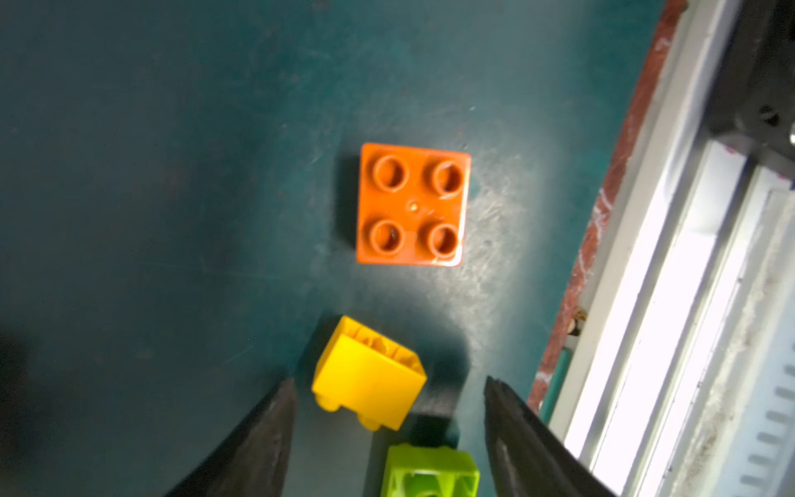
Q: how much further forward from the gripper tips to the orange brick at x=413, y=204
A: I'd say 1.3 cm.
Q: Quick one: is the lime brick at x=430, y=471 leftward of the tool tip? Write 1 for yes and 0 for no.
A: 0
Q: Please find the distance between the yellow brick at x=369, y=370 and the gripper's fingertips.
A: Distance is 1.7 cm.
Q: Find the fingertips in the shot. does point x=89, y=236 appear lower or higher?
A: Point x=89, y=236 is higher in the shot.
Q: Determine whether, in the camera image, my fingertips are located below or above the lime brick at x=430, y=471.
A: In the camera image, the fingertips are above the lime brick at x=430, y=471.
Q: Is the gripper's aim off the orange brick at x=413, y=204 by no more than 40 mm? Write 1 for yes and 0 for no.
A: 0
